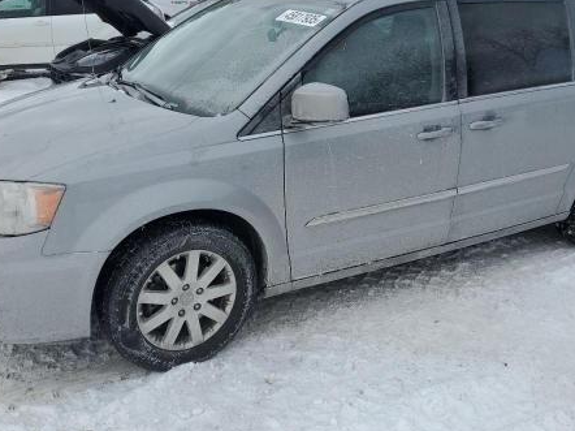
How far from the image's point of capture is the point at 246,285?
310 cm

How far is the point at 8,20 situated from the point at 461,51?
8.65 meters

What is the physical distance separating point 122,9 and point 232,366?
15.0 ft

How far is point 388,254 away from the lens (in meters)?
3.52

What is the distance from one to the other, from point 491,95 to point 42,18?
8662 mm

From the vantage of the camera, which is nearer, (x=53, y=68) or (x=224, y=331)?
(x=224, y=331)

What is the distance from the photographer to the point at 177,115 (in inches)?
120

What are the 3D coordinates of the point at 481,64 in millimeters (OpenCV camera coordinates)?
(1076, -834, 3567)

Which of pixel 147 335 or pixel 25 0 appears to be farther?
pixel 25 0

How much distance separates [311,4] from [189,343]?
184cm

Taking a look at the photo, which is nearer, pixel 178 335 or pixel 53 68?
pixel 178 335

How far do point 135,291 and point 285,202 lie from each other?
0.79 metres

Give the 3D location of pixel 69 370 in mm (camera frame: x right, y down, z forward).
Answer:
(-1014, 720, 3069)

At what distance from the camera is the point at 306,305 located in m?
3.66

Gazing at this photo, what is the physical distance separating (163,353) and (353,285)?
1.32m

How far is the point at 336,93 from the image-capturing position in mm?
2902

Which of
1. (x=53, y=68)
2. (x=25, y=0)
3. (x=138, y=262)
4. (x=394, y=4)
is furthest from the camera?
(x=25, y=0)

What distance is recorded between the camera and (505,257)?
169 inches

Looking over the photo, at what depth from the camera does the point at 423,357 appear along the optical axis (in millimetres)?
3154

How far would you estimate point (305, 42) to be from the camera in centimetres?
313

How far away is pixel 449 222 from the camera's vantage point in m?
3.65

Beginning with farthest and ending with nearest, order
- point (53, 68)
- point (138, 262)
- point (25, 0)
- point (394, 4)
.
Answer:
1. point (25, 0)
2. point (53, 68)
3. point (394, 4)
4. point (138, 262)

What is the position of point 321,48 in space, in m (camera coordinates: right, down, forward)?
(0.17, -0.80, 3.11)
